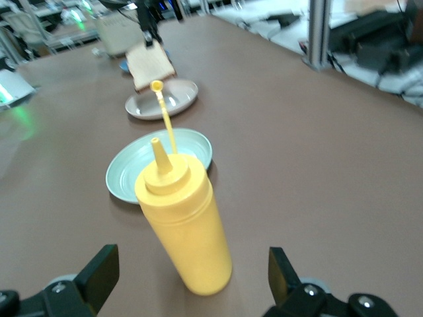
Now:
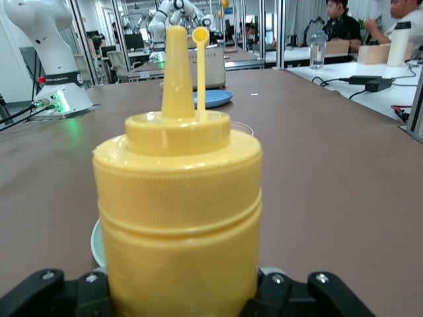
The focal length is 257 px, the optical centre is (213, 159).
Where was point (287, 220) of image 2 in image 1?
[233, 145]
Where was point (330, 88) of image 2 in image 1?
[253, 30]
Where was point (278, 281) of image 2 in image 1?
on the gripper
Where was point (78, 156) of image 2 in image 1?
[52, 139]
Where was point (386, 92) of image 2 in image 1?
[296, 28]
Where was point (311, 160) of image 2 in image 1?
[243, 100]
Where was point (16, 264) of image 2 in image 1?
[58, 220]
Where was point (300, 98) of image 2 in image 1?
[228, 45]
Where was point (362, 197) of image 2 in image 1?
[278, 120]
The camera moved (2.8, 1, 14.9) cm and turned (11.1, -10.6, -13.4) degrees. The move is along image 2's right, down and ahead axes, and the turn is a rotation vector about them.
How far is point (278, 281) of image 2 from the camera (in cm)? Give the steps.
In image 1: it moves with the camera, so can't triangulate
Depth ≈ 10.8 cm
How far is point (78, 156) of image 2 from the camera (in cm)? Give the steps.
In image 1: (52, 139)
Lens distortion: small
With the camera's turn undone = (52, 139) rotated by (-11.1, 10.6, 13.4) degrees = (115, 160)
Shift in x = 115 - 78 = 37 px
Pixels from centre = 115 - 213 = -98 px
Depth = (focal length · move right - pixels from centre · move ahead) / shift = (257 · 2.8 - (-98) · 14.9) / 37 = (719.6 - (-1460.2)) / 37 = 2179.8 / 37 = 58.9 cm
